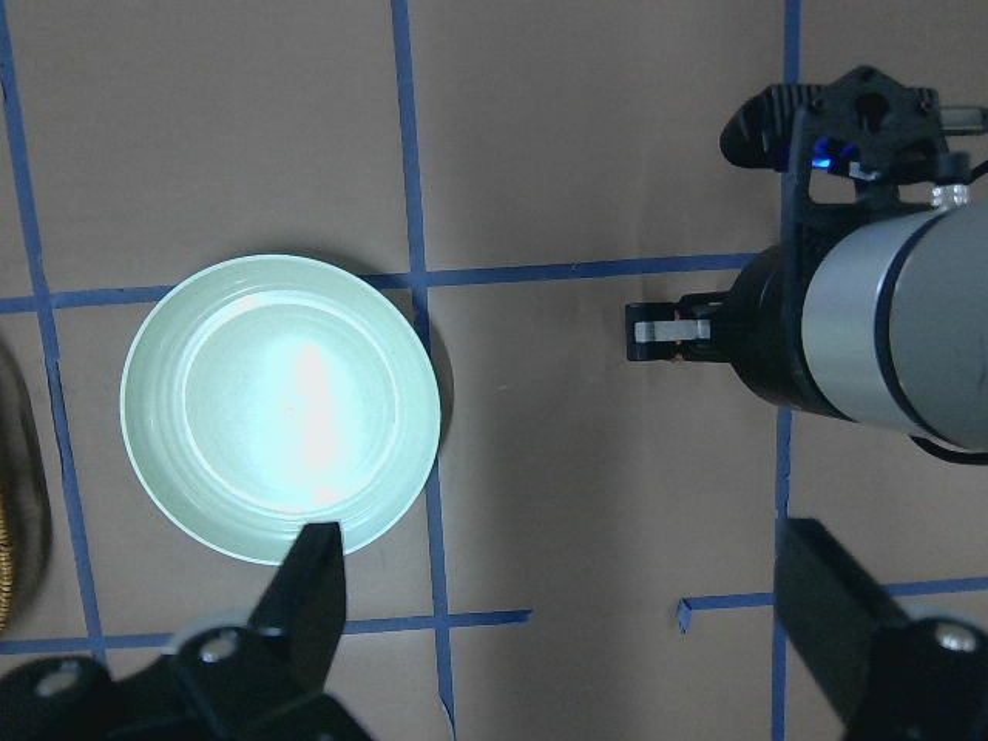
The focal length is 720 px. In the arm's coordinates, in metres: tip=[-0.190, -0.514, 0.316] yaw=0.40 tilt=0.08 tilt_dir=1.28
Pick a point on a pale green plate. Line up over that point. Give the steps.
Pale green plate: at (283, 403)
Where the gripper would land: (509, 359)
Gap right in the picture ~ -0.146 m
Gap up in the picture ~ -0.025 m
Picture right, in the arm's axes = (cos(yaw), sin(yaw)) = (cos(0.40), sin(0.40)) = (0.921, 0.389)
Picture up, in the arm's axes = (-sin(yaw), cos(yaw)) = (-0.389, 0.921)
Move = gap right * picture right + gap up * picture up = -0.146 * (0.921, 0.389) + (-0.025) * (-0.389, 0.921) = (-0.125, -0.080) m
Target = tip + move = (-0.190, -0.514) + (-0.125, -0.080) = (-0.315, -0.594) m
Length of the move = sqrt((-0.125)**2 + (-0.080)**2) = 0.148 m
Lined up already (within 0.02 m)? 0.148 >= 0.02, so no
